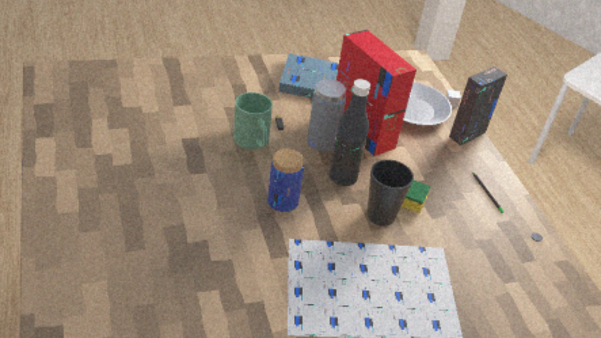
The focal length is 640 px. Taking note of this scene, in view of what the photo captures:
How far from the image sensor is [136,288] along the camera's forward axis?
1.083m

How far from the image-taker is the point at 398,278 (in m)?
1.148

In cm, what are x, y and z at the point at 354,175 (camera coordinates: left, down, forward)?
(-11.3, 1.3, 131.0)

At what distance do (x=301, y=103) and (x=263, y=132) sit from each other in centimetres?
23.4

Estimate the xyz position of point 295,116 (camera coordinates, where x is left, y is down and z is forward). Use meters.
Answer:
(0.008, -0.121, 1.481)

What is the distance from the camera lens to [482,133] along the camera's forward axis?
59.27 inches

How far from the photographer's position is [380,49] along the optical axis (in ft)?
4.379

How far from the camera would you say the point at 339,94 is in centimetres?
130.5

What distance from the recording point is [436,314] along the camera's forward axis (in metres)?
1.096

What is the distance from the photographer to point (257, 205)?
1.253m

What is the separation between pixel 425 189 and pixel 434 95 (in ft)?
1.234

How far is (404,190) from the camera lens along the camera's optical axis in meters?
1.177

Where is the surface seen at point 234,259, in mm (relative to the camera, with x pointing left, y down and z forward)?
(113, 159, 1147)

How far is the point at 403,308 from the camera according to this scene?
1099 millimetres
